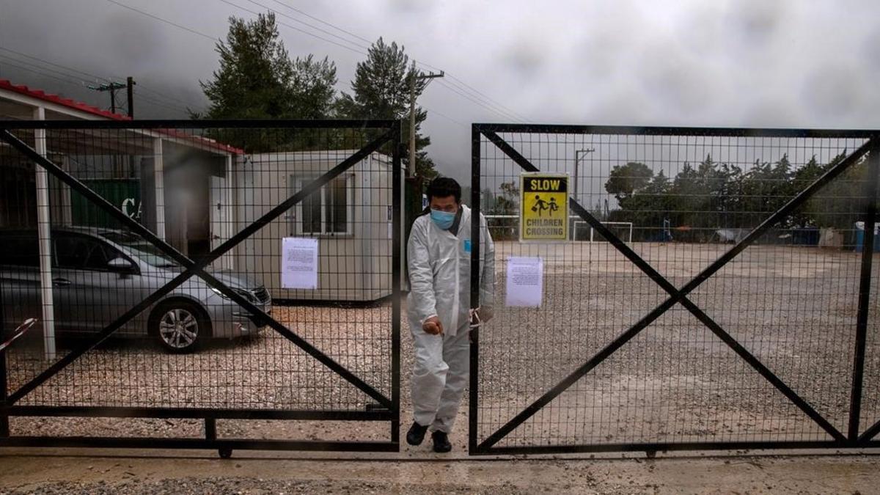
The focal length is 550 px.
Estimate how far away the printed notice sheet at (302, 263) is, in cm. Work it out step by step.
Opposite edges: (299, 237), (299, 289)
Physical size ~ 36.5 cm
Size in the image = 289 - 237 = 52 px
Distance = focal length * physical size / size in the image = 550 * 36.5 / 52 = 386.1 cm
